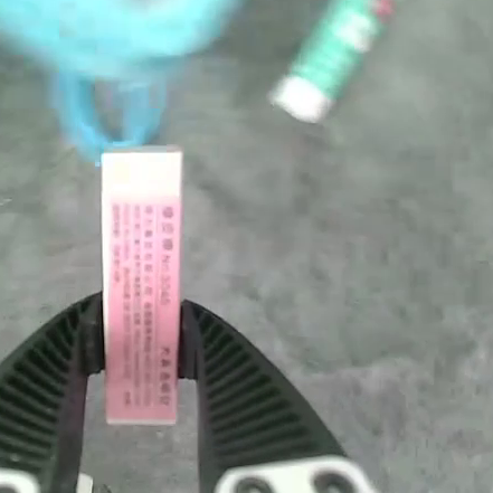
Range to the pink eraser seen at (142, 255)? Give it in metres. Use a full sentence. Relative to the camera, the pink eraser seen at (142, 255) sits at a depth of 0.115 metres.
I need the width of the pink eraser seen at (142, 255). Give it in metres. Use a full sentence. The pink eraser seen at (142, 255) is roughly 0.018 metres across.
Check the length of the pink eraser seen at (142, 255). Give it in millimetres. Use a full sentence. The span of the pink eraser seen at (142, 255) along its longest direction is 67 millimetres.
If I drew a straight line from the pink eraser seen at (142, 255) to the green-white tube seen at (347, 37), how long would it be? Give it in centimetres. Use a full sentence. Going straight from the pink eraser seen at (142, 255) to the green-white tube seen at (347, 37) covers 15.3 centimetres.
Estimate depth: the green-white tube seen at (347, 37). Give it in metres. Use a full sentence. The green-white tube seen at (347, 37) appears at a camera distance of 0.212 metres.
